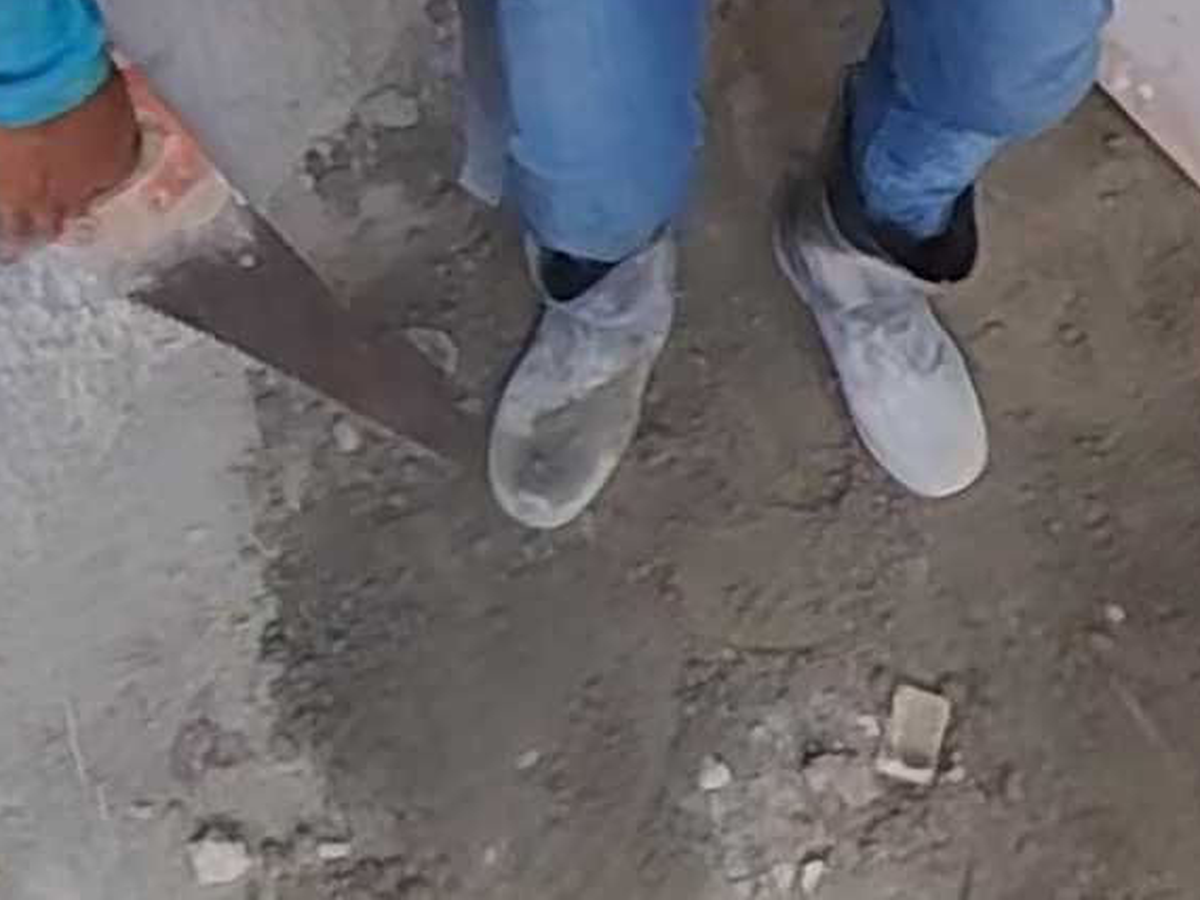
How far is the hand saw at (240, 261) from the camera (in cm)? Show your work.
Opposite edges: (123, 77), (482, 438)
Physical span ~ 34.4 cm
Span in pixels = sqrt((482 - 123)**2 + (438 - 77)**2) = 509 px
Focal length ~ 1550 px
Distance = focal length * physical span / span in pixels = 1550 * 34.4 / 509 = 104.8 cm
